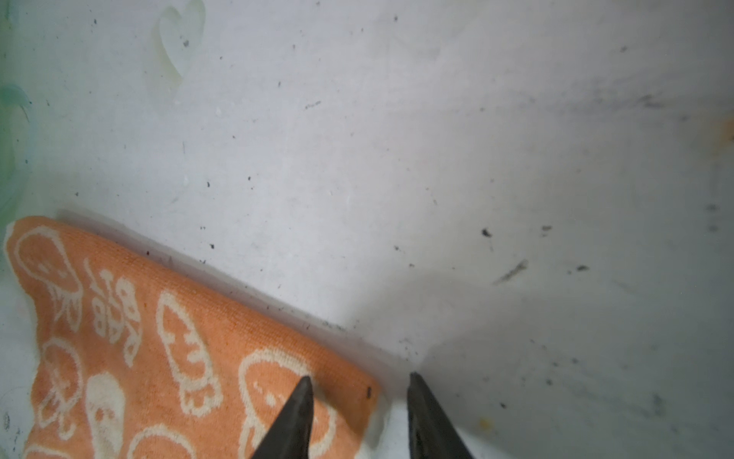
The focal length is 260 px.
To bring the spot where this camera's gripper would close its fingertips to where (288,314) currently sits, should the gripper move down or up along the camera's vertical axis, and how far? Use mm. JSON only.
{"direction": "up", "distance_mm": 20}

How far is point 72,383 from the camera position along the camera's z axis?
18.3 cm

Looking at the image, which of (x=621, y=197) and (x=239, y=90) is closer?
(x=621, y=197)

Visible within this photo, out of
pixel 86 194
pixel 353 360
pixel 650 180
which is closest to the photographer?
pixel 650 180

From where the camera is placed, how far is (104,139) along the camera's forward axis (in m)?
0.157

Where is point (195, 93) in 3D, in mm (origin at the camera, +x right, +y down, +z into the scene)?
(-82, -69, 128)

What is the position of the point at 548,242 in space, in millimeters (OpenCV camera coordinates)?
(58, 0, 79)

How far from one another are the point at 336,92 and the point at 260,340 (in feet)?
0.328

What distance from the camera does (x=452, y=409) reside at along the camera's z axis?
92mm

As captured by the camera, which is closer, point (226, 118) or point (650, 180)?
point (650, 180)

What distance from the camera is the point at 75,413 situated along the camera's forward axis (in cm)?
18.3

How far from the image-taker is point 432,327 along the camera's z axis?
9.3 centimetres

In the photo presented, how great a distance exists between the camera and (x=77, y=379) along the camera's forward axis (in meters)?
0.180

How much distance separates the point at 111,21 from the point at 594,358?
0.887ft

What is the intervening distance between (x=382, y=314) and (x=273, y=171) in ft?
0.243

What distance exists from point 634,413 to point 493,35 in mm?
113

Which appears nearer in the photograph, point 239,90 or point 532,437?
point 532,437

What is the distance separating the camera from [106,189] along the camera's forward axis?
0.159m

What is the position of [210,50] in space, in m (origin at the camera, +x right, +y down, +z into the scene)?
(-0.071, -0.086, 0.123)

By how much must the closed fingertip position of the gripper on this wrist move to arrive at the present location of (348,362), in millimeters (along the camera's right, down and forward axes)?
(-4, -4, 11)

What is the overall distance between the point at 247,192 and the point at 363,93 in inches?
2.61

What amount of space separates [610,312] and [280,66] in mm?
144

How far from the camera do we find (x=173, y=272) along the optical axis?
0.455 feet

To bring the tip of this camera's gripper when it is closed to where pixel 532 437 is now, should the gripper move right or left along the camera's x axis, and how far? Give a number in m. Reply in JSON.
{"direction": "right", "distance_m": 0.057}

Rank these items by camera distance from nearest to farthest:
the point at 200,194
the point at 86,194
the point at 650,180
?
the point at 650,180 < the point at 200,194 < the point at 86,194

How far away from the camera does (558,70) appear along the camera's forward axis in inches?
2.98

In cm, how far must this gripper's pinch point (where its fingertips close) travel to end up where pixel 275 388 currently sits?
3.8
